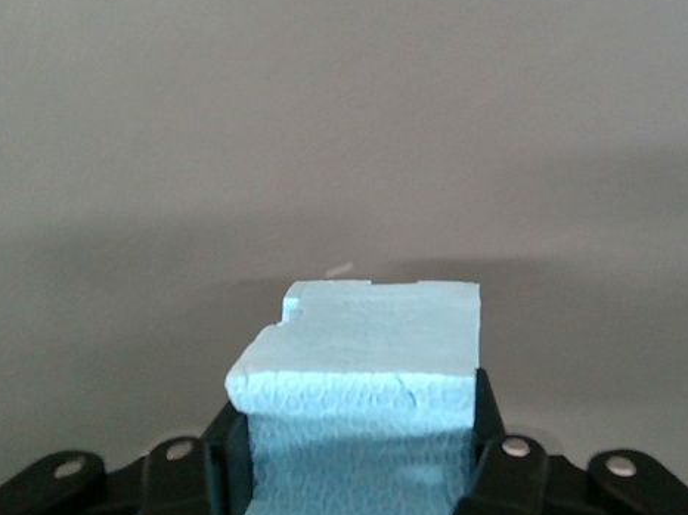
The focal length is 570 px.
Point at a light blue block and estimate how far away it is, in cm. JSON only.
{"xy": [353, 390], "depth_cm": 12.6}
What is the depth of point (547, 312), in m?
0.25
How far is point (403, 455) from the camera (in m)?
0.13
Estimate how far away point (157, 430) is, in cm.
27.0
